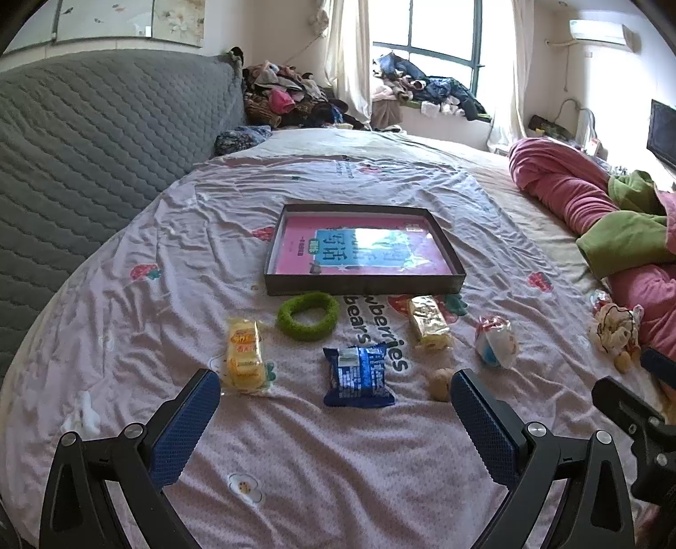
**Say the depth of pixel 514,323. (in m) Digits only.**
0.343

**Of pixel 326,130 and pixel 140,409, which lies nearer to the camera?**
pixel 140,409

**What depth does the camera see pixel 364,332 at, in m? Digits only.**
0.337

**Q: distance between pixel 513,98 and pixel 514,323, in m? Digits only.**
2.912

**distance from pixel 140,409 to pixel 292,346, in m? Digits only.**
0.200

